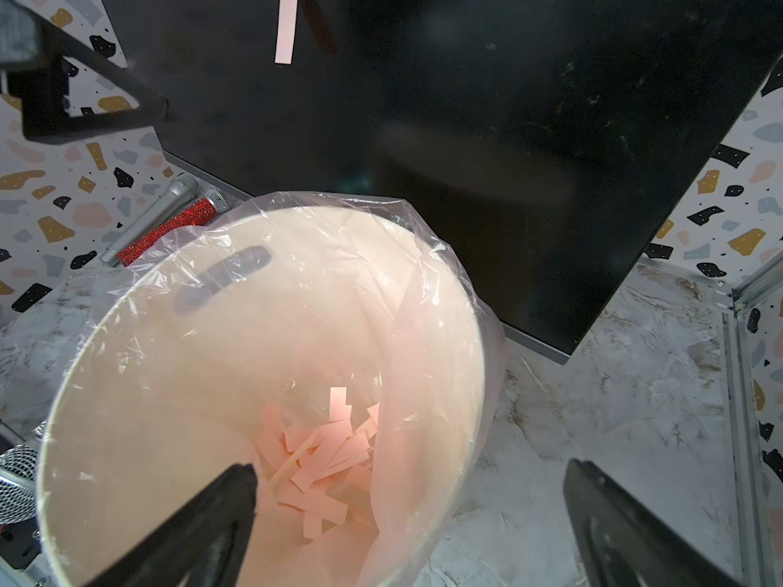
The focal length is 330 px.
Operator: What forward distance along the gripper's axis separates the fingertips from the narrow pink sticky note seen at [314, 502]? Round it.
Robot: To be level with the narrow pink sticky note seen at [314, 502], the gripper must still advance 15 cm.
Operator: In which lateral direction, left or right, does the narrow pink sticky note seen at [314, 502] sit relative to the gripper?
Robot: In this image, the narrow pink sticky note seen at [314, 502] sits on the gripper's left.
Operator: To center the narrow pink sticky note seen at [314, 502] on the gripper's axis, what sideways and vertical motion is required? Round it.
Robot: The alignment correction needed for the narrow pink sticky note seen at [314, 502] in the end effector's frame is 10 cm left and 24 cm down.
